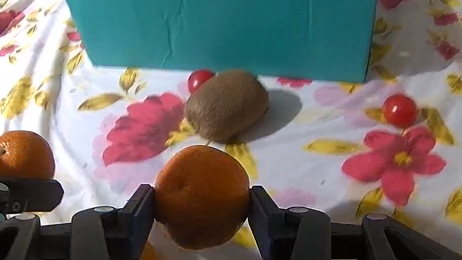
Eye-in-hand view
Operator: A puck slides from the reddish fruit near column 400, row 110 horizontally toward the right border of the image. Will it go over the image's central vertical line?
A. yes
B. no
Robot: B. no
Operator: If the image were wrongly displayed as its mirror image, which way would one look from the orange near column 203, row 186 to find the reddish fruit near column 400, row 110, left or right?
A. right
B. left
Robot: B. left
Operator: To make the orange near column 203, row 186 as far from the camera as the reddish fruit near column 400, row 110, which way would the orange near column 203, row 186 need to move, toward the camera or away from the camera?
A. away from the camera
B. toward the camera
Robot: A. away from the camera
